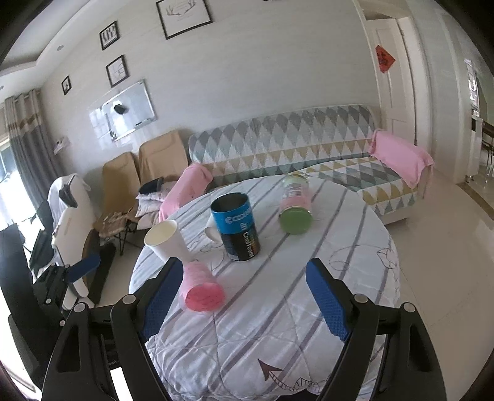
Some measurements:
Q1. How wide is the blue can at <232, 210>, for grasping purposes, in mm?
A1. 59 millimeters

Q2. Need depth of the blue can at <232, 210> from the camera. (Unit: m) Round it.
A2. 0.28 meters

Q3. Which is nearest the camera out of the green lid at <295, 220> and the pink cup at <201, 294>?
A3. The pink cup

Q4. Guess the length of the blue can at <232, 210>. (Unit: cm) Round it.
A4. 12 centimeters

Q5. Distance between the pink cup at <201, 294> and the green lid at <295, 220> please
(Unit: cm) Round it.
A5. 21 centimeters

